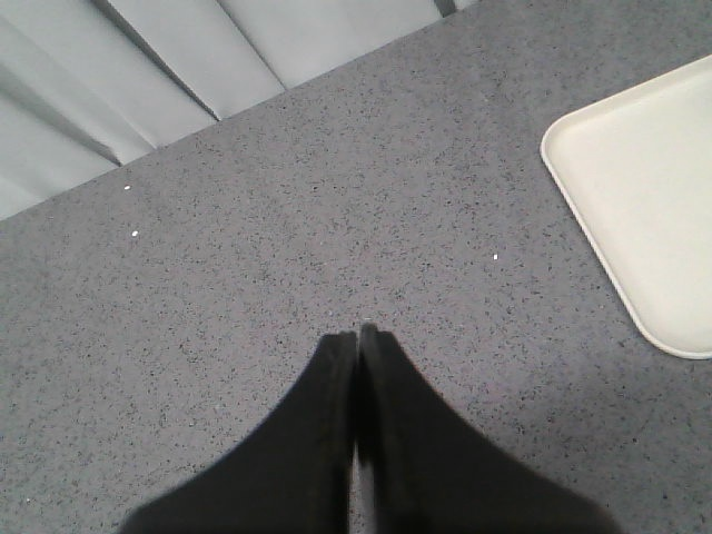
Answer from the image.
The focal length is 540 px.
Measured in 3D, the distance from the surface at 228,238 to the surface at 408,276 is 20.0 cm.
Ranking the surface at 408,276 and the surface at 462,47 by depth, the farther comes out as the surface at 462,47.
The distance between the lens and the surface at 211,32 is 55.0 cm.
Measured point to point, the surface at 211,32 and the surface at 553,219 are 37.6 cm apart.
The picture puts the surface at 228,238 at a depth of 54.6 cm.
